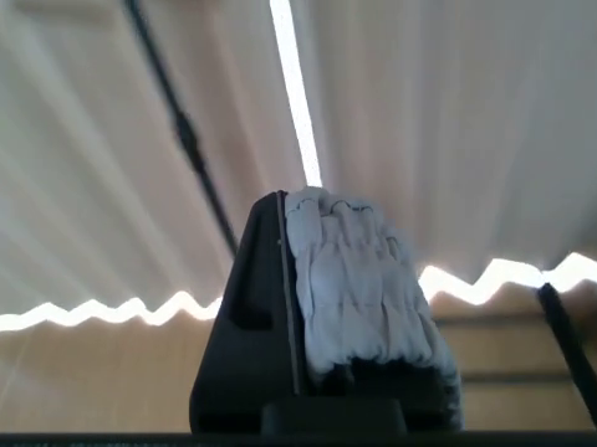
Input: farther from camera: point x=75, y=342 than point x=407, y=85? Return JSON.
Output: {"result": true}
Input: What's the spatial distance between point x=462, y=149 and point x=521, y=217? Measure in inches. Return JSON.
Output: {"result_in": 12.2}
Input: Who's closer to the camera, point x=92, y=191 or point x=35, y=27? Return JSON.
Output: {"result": "point x=35, y=27"}
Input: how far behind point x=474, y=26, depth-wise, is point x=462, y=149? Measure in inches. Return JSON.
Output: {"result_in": 7.3}
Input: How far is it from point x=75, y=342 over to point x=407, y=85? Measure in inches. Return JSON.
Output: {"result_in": 52.6}
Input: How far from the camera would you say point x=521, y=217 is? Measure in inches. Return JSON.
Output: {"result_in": 42.1}
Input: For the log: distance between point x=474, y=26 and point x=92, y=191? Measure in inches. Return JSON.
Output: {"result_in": 33.5}
